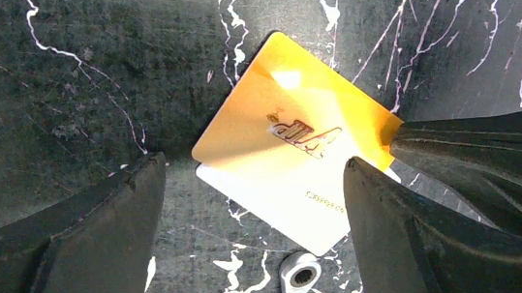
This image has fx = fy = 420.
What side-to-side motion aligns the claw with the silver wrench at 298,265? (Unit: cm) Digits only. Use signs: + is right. 2.1
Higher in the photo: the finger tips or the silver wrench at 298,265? the finger tips
